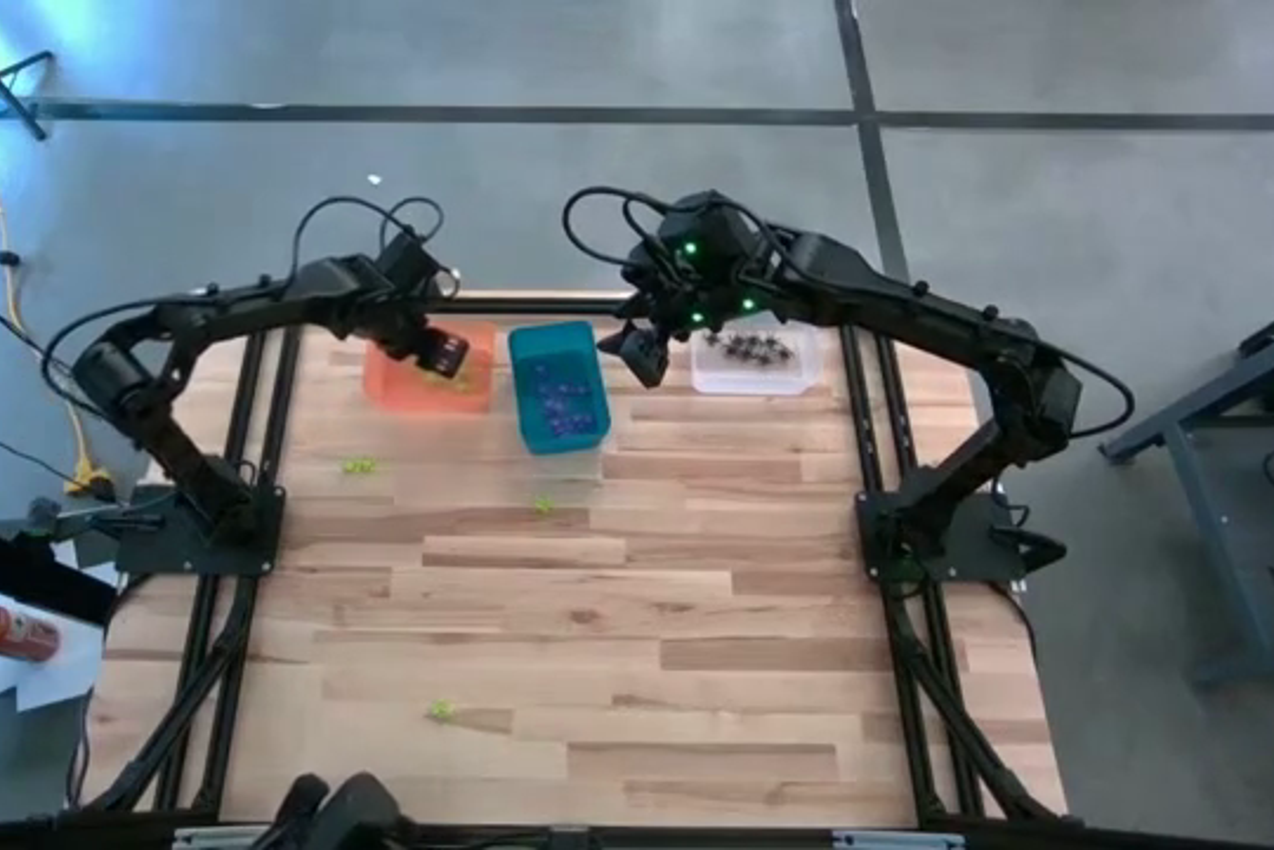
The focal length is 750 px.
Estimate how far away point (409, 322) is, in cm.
97.9
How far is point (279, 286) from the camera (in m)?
0.799
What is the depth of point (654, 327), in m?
0.802
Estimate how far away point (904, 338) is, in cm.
67.8
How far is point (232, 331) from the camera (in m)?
0.750
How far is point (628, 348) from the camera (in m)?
0.752
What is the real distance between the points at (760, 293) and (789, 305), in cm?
2.7
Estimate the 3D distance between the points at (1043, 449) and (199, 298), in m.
0.805
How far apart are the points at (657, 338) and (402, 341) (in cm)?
36.7
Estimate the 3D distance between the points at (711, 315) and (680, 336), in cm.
5.4
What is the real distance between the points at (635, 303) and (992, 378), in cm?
37.0
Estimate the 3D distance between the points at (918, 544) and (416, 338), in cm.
69.0
